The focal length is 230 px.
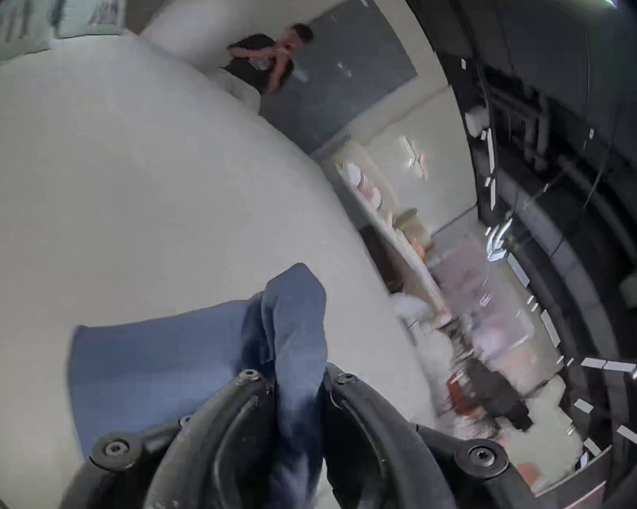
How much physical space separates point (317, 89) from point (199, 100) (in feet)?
7.947

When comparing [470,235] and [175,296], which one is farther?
[470,235]

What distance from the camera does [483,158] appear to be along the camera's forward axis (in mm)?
3584

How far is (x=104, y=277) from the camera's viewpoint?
0.470 feet

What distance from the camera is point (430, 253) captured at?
6.372 metres

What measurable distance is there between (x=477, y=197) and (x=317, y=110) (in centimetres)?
476.0

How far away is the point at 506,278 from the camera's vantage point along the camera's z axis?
18.091 ft

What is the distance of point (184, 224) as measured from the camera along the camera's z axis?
26.4 centimetres

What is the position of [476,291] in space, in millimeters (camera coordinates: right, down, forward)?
(5019, 1073, 6088)

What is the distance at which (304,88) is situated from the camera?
2.327 m

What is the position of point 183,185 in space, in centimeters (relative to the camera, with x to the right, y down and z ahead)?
(-20.6, -11.0, 30.3)

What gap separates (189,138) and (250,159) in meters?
0.205

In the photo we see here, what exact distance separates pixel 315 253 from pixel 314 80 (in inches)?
107.71

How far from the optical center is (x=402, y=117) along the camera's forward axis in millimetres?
2924

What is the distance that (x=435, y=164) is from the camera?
12.441 ft

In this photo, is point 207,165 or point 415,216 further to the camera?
point 415,216

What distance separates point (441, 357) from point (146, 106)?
189.58 inches

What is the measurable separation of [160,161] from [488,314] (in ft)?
26.108

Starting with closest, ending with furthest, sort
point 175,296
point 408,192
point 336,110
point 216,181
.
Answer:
point 175,296 < point 216,181 < point 336,110 < point 408,192

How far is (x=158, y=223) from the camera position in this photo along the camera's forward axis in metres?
0.229

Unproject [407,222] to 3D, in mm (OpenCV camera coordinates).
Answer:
(1936, -711, 4750)

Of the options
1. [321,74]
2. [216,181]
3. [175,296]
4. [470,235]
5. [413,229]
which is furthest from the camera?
[470,235]

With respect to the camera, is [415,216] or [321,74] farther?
[415,216]
